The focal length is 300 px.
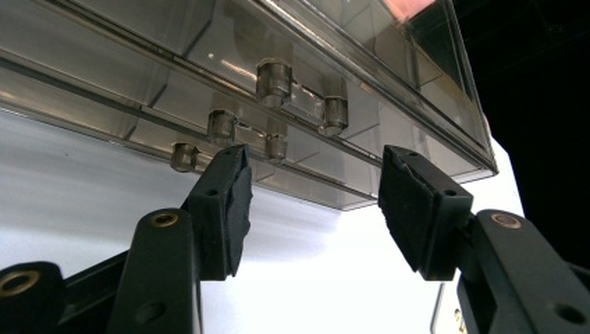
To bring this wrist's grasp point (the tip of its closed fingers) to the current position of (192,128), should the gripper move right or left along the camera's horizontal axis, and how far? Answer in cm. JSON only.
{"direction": "left", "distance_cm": 5.0}

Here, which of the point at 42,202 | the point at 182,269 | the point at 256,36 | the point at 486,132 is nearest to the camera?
the point at 182,269

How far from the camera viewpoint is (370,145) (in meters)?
0.122

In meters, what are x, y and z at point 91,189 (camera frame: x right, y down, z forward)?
(-0.086, 0.010, 0.126)

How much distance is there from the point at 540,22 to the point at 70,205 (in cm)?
147.7

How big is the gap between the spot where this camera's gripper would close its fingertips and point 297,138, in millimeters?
20

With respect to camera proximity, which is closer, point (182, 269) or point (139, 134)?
point (182, 269)

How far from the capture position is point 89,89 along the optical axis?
0.104 metres

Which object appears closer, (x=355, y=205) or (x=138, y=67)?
(x=138, y=67)

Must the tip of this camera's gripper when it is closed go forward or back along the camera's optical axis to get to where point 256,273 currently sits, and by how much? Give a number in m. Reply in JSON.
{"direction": "forward", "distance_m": 0.051}

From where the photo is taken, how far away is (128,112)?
0.113 meters

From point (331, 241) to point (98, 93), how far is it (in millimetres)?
159

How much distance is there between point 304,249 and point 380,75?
13.1 centimetres

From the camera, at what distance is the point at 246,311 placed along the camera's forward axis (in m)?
0.156

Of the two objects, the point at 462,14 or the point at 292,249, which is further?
the point at 462,14

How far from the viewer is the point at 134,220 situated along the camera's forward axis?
0.134 meters

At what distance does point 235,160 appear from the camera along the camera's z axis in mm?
92

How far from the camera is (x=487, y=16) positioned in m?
1.205

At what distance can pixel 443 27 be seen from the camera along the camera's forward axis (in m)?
0.192

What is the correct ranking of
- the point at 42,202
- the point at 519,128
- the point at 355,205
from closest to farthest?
the point at 42,202, the point at 355,205, the point at 519,128

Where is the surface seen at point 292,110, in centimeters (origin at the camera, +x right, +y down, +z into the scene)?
(-0.1, -1.8, 9.5)

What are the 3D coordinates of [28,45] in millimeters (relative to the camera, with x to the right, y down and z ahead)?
(-67, -30, 75)

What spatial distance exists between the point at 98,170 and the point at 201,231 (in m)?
0.084

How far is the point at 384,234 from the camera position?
9.84 inches

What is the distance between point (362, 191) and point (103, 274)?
145 millimetres

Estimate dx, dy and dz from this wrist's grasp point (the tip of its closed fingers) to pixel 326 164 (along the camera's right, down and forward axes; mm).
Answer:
(6, -9, 34)

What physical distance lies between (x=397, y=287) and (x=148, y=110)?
8.78 inches
